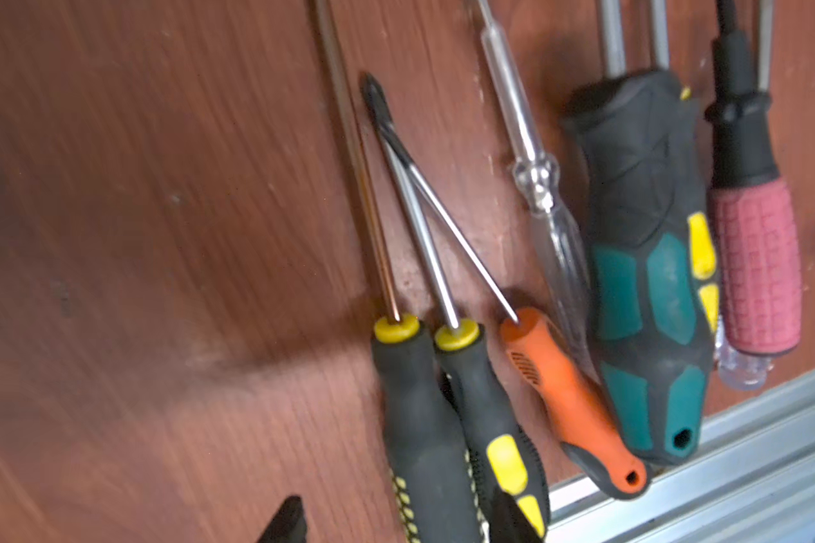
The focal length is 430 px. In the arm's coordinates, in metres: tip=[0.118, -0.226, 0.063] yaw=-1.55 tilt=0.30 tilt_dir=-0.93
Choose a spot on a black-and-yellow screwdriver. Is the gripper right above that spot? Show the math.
Black-and-yellow screwdriver: pixel (503, 451)
Going straight down, the gripper lands at: (358, 379)
Gap right in the image ≈ 0.043 m
Gap up in the image ≈ -0.018 m
Image right, in the arm's axes = (cos(yaw), sin(yaw)) = (cos(-1.55), sin(-1.55)) = (0.021, -1.000)
Image up, in the arm's axes = (-sin(yaw), cos(yaw)) = (1.000, 0.021)
Move = gap right × image right + gap up × image up = 0.043 × (0.021, -1.000) + (-0.018) × (1.000, 0.021) = (-0.017, -0.043) m
New position = tip + move = (0.118, -0.226) + (-0.017, -0.043) = (0.101, -0.269) m
Length of the move = √((-0.017)² + (-0.043)²) = 0.046 m
Lined up (within 0.02 m)? 0.046 ≥ 0.02, so no
